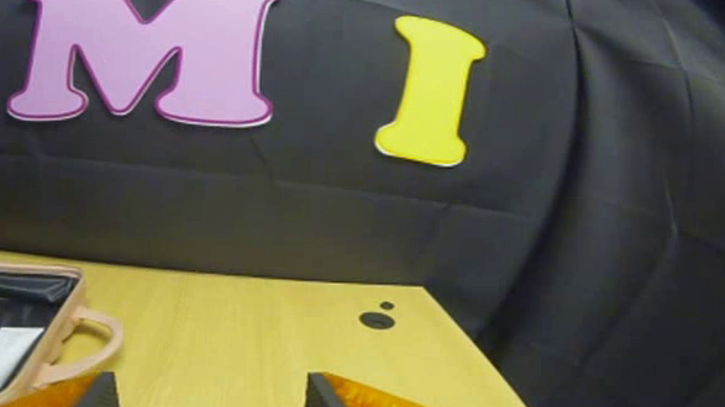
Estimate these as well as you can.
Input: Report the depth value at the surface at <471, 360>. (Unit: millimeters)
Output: ~496 mm
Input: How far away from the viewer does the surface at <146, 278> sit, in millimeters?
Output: ~499 mm
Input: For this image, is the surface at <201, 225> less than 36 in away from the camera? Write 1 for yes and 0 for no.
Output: 1
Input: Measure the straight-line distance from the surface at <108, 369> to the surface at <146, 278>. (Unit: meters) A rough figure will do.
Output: ~0.24 m
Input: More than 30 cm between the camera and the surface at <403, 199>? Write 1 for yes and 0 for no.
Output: 1
